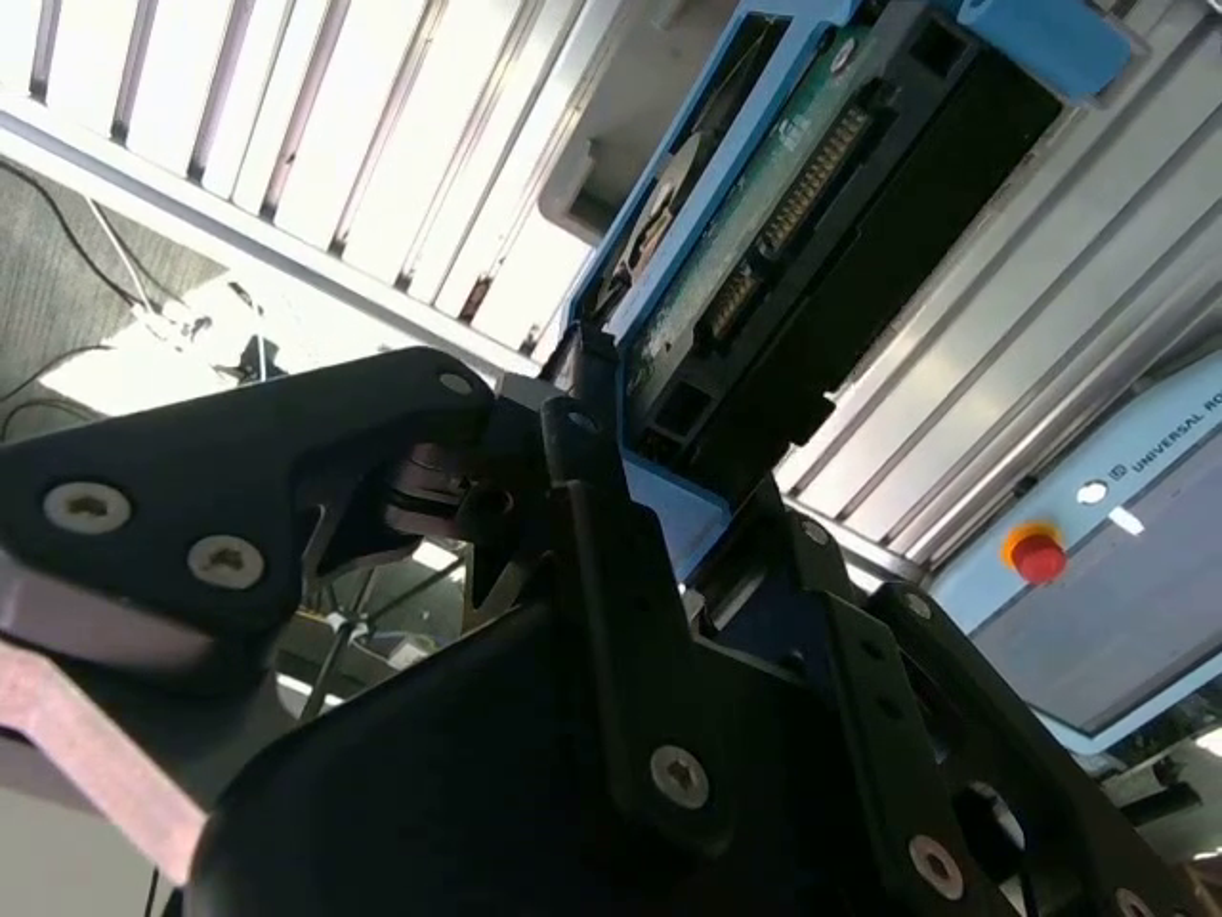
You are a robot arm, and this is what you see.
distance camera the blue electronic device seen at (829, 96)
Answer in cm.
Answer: About 11.8 cm
